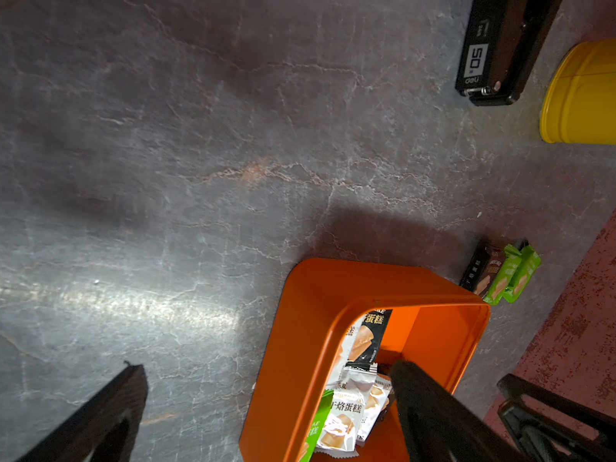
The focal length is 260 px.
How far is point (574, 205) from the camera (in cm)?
40.0
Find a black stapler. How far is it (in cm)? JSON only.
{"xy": [508, 24], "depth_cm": 17.4}
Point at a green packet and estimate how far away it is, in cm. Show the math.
Pixel: (494, 294)
Edges: (492, 305), (516, 247)
Size in pixels = √((516 − 492)² + (305 − 247)²) = 63 px
Real size ≈ 7.7 cm
Depth = focal length × real size / size in pixels = 260 × 7.7 / 63 = 31.8 cm
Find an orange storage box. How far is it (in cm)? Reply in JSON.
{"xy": [438, 321], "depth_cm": 26.9}
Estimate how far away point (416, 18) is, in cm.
16.9
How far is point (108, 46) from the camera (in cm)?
10.8
